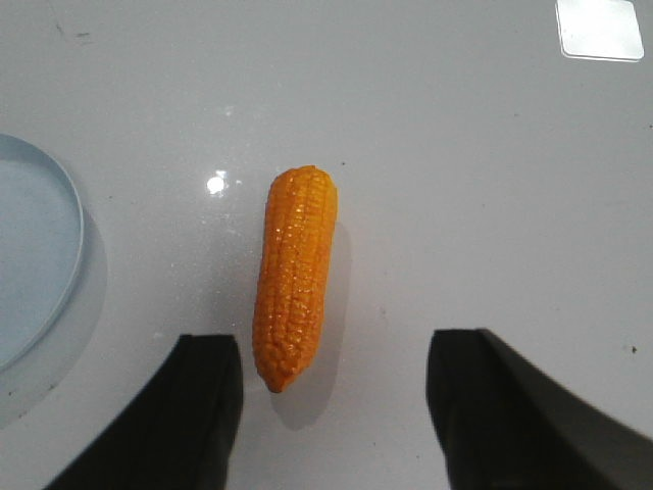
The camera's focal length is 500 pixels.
Question: Tell me how long the corn at (302,199) is, end to end. [centimetres] A rough figure will do. Answer in a sentence.
Answer: It measures roughly 13 cm.

Question: Compute the depth of the corn at (302,199) in camera coordinates. [centimetres] A rough figure will do. Tell me briefly.
Answer: Roughly 30 cm from the viewpoint.

Question: What's the depth to the plate at (42,214)? [centimetres] A rough figure will do. Tell me briefly.
Answer: Looks like 34 cm.

Question: is the corn at (302,199) over 2 cm wide
Reply YES or NO.
Answer: YES

